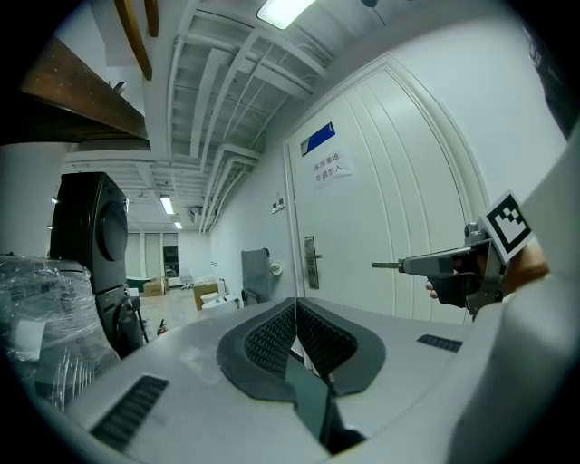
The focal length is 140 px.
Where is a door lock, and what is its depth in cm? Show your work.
Position in the image: (310, 262)
Edges: (310, 236), (315, 288)
Size in the image = √((315 − 310)² + (288 − 236)²) = 52 px
Actual size ≈ 33.6 cm
Distance from the camera = focal length × actual size ÷ size in the image = 140 × 33.6 ÷ 52 = 90.5 cm
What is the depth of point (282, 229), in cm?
116.0
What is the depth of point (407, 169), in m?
0.440
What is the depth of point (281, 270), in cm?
114.5
